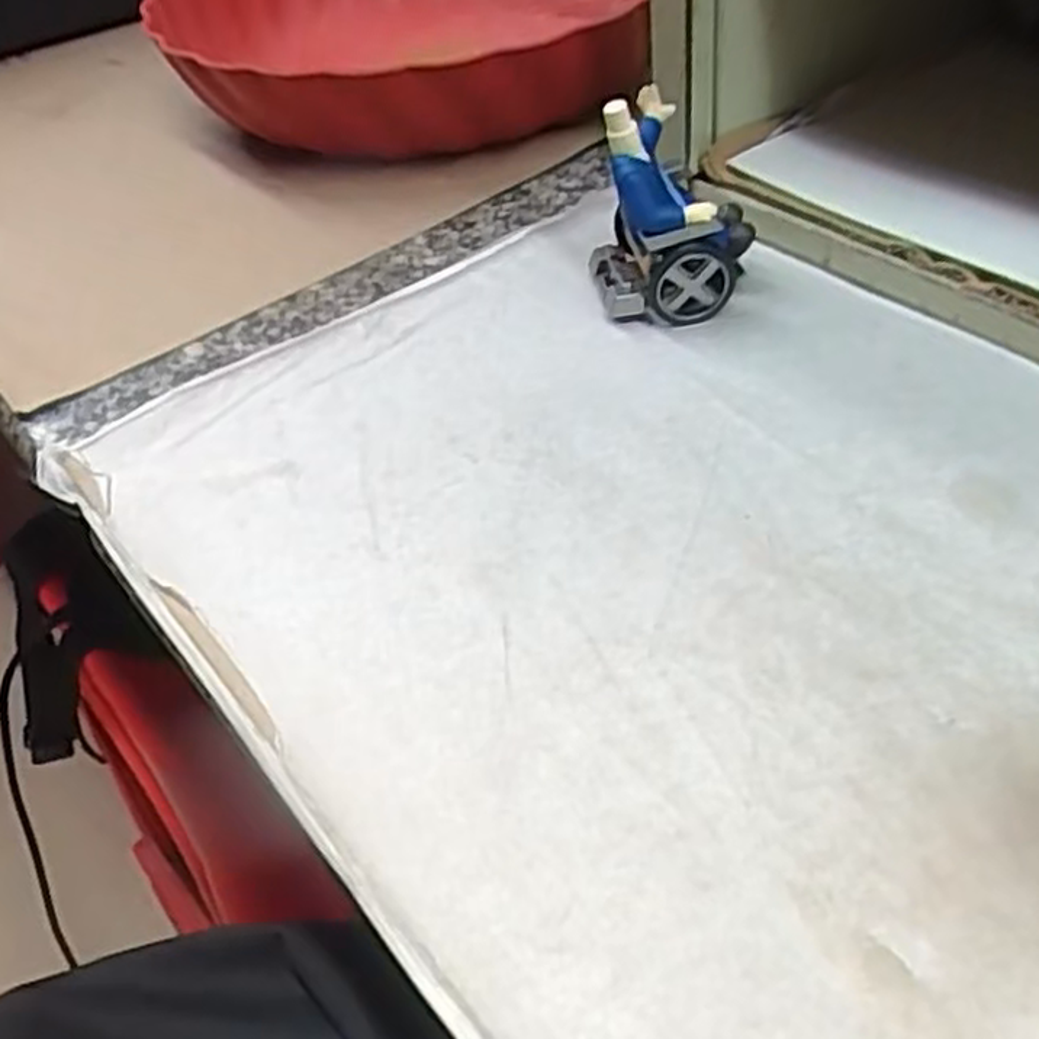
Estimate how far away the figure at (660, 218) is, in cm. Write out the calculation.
Edge pixels: (656, 84), (656, 322)
Real size ≈ 7.5 cm
Size in the image = 322 − 84 = 238 px
Focal length ≈ 1010 px
Distance from the camera = focal length × real size ÷ size in the image = 1010 × 7.5 ÷ 238 = 31.8 cm
